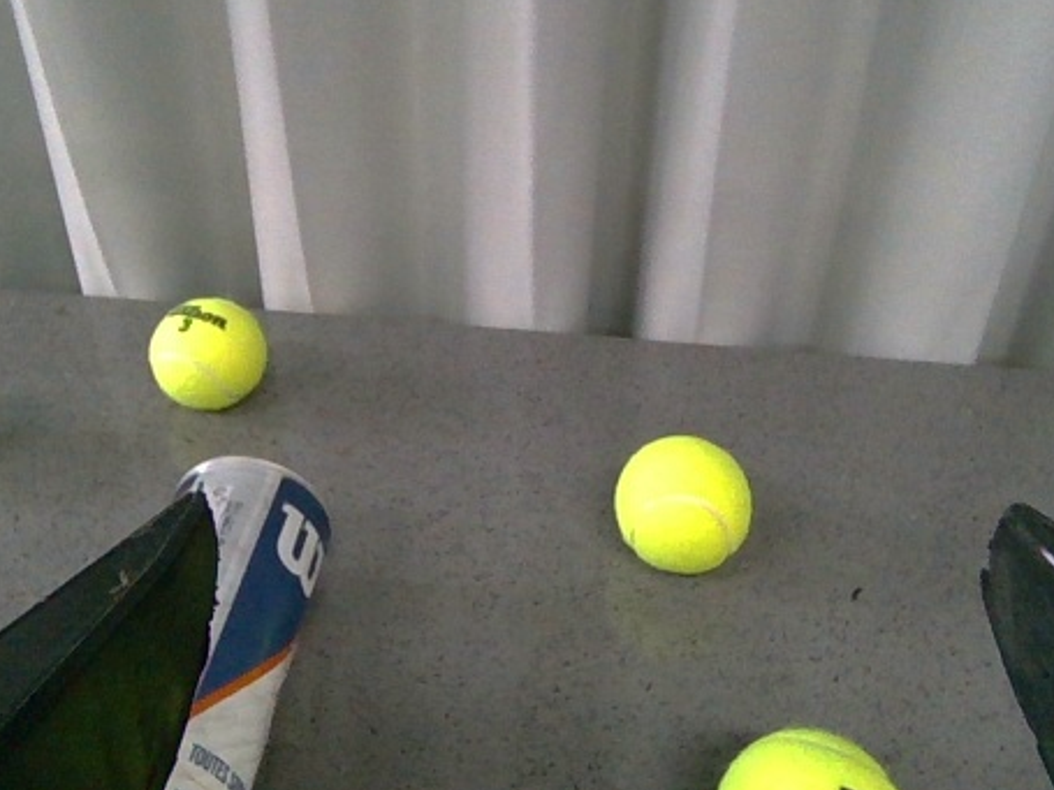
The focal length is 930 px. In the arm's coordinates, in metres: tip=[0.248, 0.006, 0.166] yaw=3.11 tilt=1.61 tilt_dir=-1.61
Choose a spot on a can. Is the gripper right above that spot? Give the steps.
Can: pixel (244, 656)
Where the gripper would land: below the picture
Error right in the picture ≈ -0.113 m
Error up in the picture ≈ 0.172 m
Picture right, in the arm's axes = (cos(yaw), sin(yaw)) = (cos(3.11), sin(3.11)) = (-1.000, 0.032)
Picture up, in the arm's axes = (-sin(yaw), cos(yaw)) = (-0.032, -1.000)
Move = error right × picture right + error up × picture up = -0.113 × (-1.000, 0.032) + 0.172 × (-0.032, -1.000) = (0.107, -0.176) m
Target = tip + move = (0.248, 0.006) + (0.107, -0.176) = (0.355, -0.170) m
Length of the move = √(0.107² + (-0.176)²) = 0.206 m
Lined up (within 0.02 m)? 0.206 ≥ 0.02, so no
